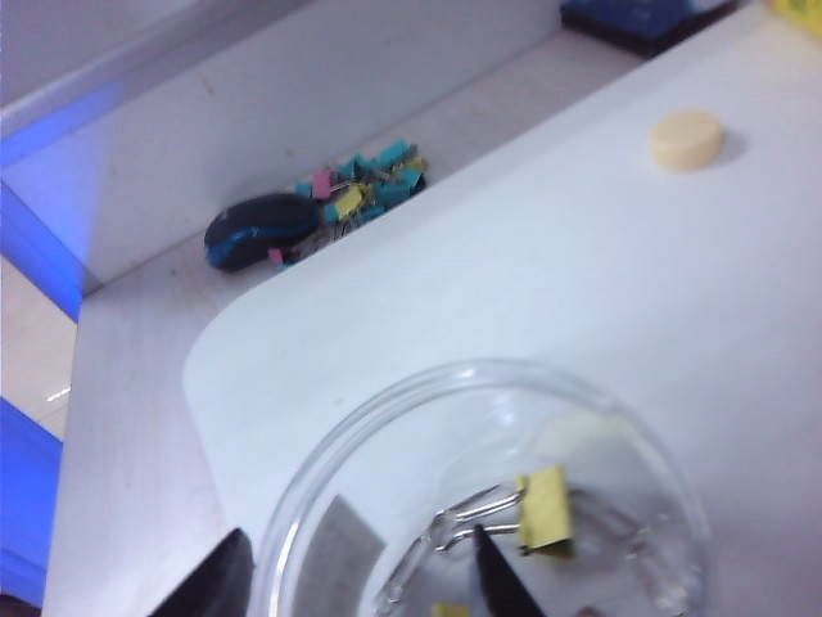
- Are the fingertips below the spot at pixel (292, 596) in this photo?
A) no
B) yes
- A
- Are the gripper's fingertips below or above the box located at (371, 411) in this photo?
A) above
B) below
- B
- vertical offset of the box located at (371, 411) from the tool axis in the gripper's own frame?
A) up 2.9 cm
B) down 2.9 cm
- B
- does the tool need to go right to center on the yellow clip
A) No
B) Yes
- B
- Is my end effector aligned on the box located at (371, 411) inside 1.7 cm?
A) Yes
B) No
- B
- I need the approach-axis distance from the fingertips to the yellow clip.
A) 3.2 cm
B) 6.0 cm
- B
